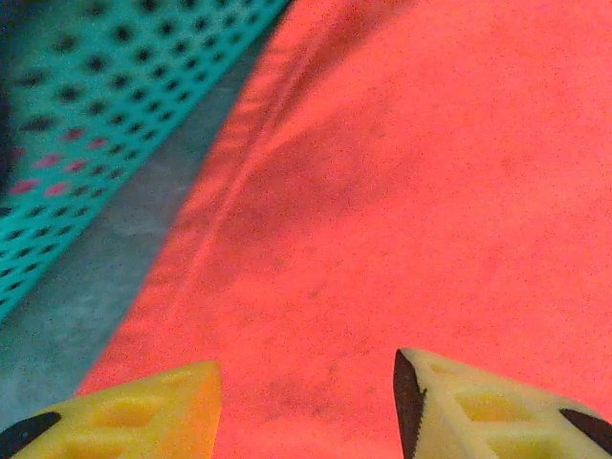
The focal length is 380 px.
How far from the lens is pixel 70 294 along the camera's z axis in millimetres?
175

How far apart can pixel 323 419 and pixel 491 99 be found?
149 mm

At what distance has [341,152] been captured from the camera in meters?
0.162

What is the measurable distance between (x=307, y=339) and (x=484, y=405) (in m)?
0.092

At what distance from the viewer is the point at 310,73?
0.551 feet

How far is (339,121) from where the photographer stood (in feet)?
0.538

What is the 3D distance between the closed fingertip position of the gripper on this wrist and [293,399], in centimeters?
7.1

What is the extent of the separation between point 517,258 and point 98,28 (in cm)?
15.9

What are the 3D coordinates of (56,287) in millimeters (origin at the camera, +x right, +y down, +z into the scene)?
(-115, 27, 176)

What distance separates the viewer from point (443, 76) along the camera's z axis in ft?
0.522

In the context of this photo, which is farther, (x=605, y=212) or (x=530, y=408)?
(x=605, y=212)

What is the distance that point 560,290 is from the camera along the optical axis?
0.144 metres

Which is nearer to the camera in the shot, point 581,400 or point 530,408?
point 530,408

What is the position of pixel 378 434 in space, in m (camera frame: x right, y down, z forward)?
(0.031, 0.081, 0.149)

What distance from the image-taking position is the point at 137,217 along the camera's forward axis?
6.83 inches

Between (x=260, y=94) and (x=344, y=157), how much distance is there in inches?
1.92

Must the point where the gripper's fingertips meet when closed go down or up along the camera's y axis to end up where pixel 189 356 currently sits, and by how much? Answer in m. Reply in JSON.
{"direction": "down", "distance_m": 0.020}

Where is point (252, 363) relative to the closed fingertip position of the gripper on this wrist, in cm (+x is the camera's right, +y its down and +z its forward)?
(-2.2, 2.2, 6.5)

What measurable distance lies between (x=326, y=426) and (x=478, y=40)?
0.174m

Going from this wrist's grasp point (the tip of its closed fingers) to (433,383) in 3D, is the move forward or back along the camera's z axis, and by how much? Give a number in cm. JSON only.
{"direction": "back", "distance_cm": 2.1}

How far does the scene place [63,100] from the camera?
0.102 meters

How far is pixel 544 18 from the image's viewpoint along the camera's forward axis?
0.155 metres

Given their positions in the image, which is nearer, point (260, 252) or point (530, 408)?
point (530, 408)

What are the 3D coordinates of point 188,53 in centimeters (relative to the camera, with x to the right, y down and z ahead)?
(-4.0, -6.3, 13.2)

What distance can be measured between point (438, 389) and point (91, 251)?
0.164m
